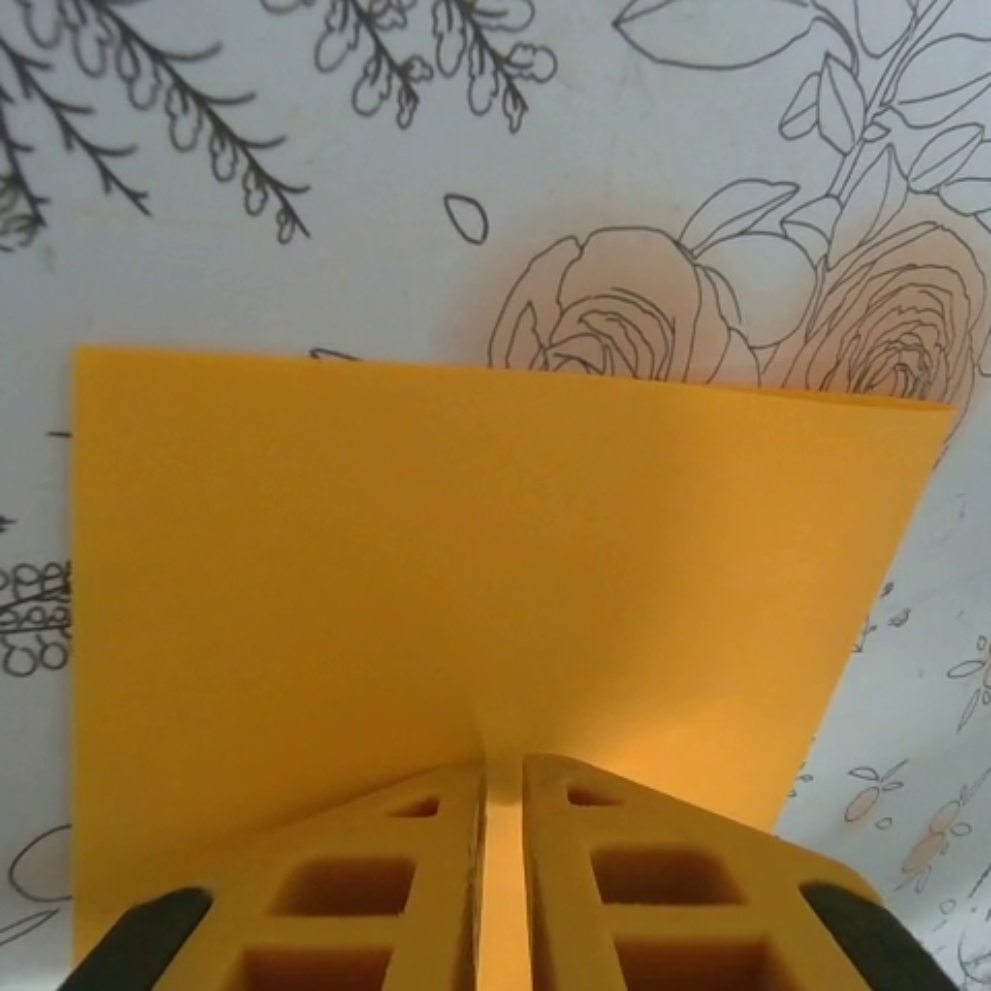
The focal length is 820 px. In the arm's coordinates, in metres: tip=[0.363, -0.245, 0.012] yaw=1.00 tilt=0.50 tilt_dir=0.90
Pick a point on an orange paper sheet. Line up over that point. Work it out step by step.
Orange paper sheet: at (360, 577)
Going straight down, the gripper lands at: (495, 787)
Error right in the image ≈ -0.013 m
Error up in the image ≈ 0.035 m
Image right, in the arm's axes = (cos(yaw), sin(yaw)) = (cos(1.00), sin(1.00)) = (0.540, 0.841)
Image up, in the arm's axes = (-sin(yaw), cos(yaw)) = (-0.841, 0.540)
Move = error right × image right + error up × image up = -0.013 × (0.540, 0.841) + 0.035 × (-0.841, 0.540) = (-0.036, 0.008) m
Target = tip + move = (0.363, -0.245) + (-0.036, 0.008) = (0.327, -0.237) m
Length of the move = √((-0.036)² + 0.008²) = 0.037 m
Lined up to begin with (within 0.02 m)? 0.037 ≥ 0.02, so no
